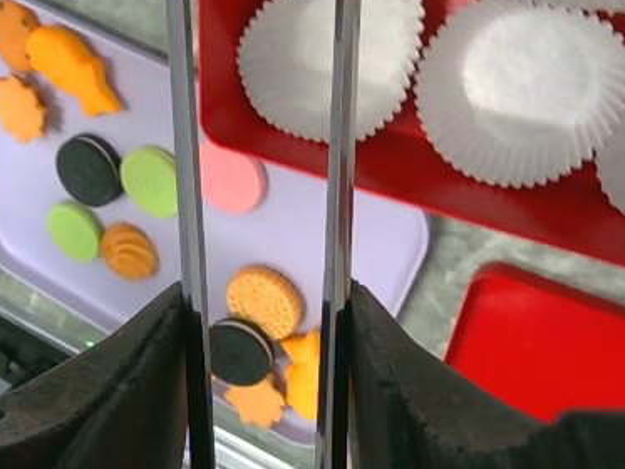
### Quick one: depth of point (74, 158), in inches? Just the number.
15.5

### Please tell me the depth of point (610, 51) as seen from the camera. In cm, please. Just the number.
23.2

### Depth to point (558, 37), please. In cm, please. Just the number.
24.3

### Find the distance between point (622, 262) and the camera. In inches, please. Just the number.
9.2

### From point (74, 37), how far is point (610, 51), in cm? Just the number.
26.8

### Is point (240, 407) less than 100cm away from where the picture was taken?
Yep.

